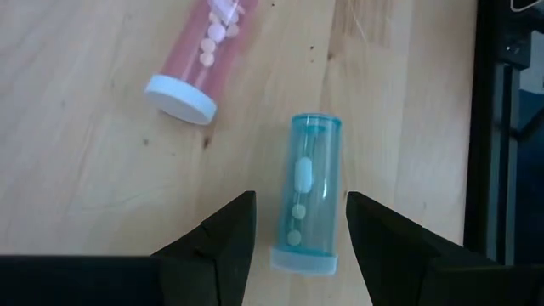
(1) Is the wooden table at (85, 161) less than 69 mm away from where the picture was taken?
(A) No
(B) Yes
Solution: A
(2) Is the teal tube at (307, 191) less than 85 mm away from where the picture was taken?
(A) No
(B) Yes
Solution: A
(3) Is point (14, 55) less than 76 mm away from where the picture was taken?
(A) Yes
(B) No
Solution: B
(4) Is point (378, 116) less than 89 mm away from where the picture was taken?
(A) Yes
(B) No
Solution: B
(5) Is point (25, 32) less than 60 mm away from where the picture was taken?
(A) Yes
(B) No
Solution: B
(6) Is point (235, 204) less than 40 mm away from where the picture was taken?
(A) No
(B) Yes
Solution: A
